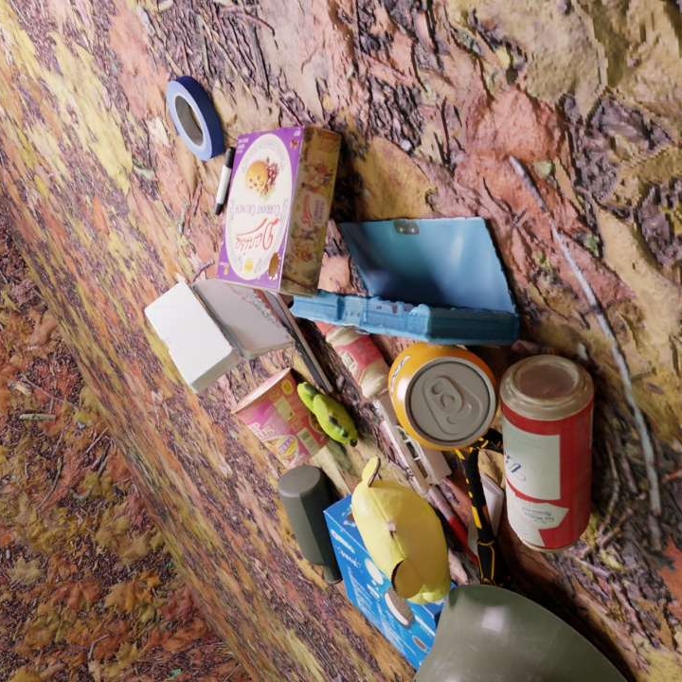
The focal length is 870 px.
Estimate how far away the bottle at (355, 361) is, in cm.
90.1
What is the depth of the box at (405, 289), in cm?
73.9
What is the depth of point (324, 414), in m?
1.052
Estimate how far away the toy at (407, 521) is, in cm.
92.7
